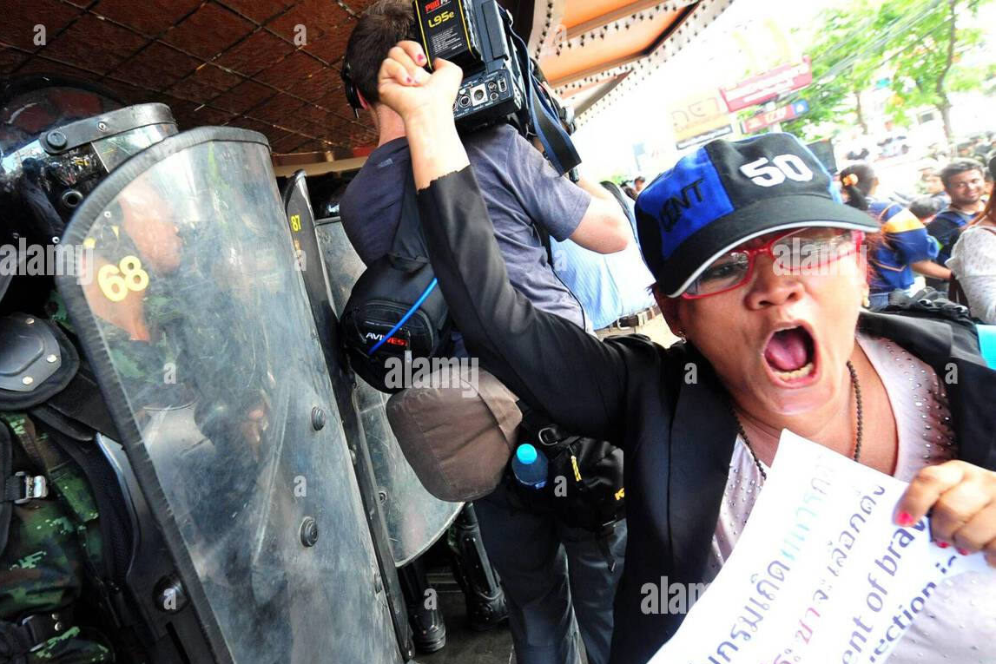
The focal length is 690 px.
Query: How much distance separates the camera from the blue baseball cap? I need it in m. Digits only.
Result: 0.651
Query: Which one is more distant from the lens: the black riot helmet or the transparent riot shield at (238, 435)?
Result: black riot helmet
